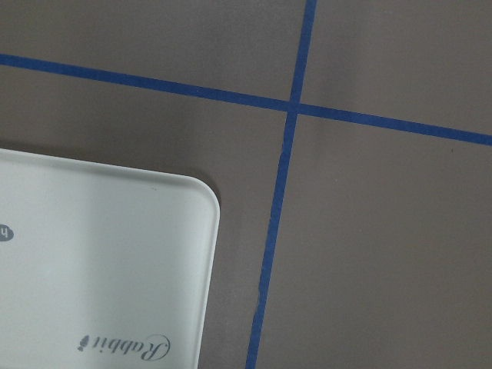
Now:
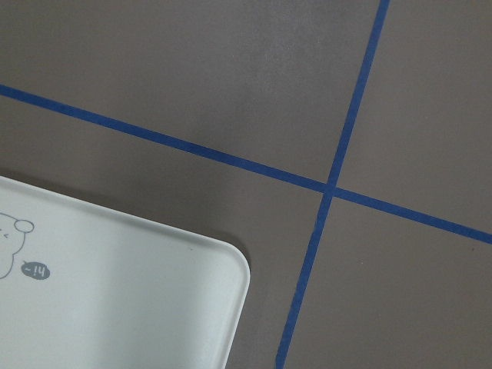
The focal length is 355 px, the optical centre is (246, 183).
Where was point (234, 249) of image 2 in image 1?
[199, 182]
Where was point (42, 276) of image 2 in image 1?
[6, 237]
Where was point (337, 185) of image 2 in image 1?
[301, 101]
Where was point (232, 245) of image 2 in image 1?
[196, 179]
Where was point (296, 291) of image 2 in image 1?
[271, 218]
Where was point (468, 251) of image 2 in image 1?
[447, 153]
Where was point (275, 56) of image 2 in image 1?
out of view
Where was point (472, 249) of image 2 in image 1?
[451, 150]
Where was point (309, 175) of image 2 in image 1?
[269, 95]
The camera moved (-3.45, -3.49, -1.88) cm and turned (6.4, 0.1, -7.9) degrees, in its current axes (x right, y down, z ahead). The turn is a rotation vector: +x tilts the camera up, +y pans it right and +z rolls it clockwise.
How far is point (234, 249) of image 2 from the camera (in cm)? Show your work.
In image 1: (199, 182)
Lens distortion: small
Without the rotation = (199, 182) rotated by (-6.4, -0.1, 7.9) degrees = (196, 215)
Disparity in x = 196 - 234 = -38 px
Pixels from centre = 196 - 246 = -50 px
Depth = (focal length * move right - pixels from centre * move ahead) / disparity = (355 * (-3.45) - (-50) * (-1.88)) / (-38) = (-1224.75 - 94) / (-38) = -1318.75 / (-38) = 34.7 cm
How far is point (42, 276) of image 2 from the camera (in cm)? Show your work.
In image 1: (6, 237)
Lens distortion: small
Without the rotation = (6, 237) rotated by (-6.4, -0.1, 7.9) degrees = (-7, 244)
Disparity in x = -7 - 42 = -49 px
Pixels from centre = -7 - 246 = -253 px
Depth = (focal length * move right - pixels from centre * move ahead) / disparity = (355 * (-3.45) - (-253) * (-1.88)) / (-49) = (-1224.75 - 475.64) / (-49) = -1700.39 / (-49) = 34.7 cm
